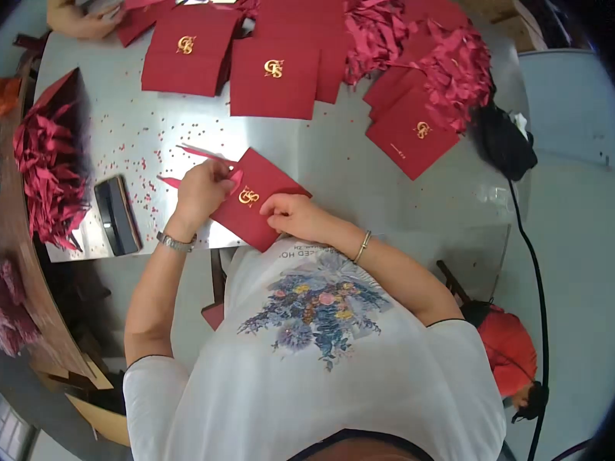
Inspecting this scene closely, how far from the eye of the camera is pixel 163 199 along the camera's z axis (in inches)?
14.81

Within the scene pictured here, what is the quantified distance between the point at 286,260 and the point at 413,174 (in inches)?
12.25

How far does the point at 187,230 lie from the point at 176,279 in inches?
2.84

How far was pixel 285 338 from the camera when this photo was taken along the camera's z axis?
0.219 meters

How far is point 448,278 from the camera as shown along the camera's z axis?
1.374 m

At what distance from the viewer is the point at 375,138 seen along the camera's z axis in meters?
0.410

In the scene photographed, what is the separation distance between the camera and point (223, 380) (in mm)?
174

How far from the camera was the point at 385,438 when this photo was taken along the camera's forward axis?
123mm

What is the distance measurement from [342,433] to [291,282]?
7.95 inches

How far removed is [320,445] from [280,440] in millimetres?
31

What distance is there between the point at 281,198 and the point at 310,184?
2.065ft

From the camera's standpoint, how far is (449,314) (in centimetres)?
27.5

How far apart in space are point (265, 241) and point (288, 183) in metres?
0.110

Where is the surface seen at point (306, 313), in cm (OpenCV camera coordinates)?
(0.0, 9.4, 25.4)

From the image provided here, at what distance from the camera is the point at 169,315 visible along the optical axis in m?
0.279

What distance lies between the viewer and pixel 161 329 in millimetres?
253

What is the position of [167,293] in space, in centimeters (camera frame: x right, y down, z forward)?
(-19.0, 8.4, 27.1)

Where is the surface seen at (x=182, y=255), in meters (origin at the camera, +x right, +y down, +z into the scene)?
(-0.175, 0.035, 0.298)
